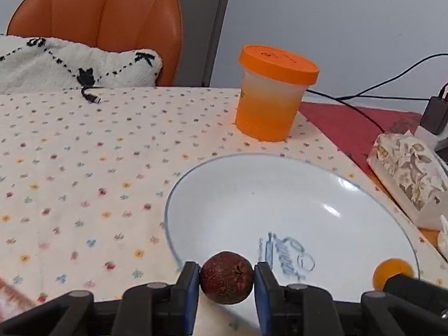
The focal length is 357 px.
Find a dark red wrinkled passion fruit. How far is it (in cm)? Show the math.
Location: (227, 282)
Edge pixels: (226, 251), (226, 305)
Size in pixels = 305 - 251 = 54 px
Real size ≈ 2.3 cm
Depth = focal length * real size / size in pixels = 357 * 2.3 / 54 = 15.2 cm
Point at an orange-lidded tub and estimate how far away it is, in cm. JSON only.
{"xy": [273, 91], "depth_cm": 41.8}
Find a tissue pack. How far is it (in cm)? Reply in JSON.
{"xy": [418, 178], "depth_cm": 36.6}
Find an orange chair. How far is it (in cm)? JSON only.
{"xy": [102, 20], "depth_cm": 82.0}
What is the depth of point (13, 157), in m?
0.316
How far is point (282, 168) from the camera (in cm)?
34.0
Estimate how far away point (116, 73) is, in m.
0.757
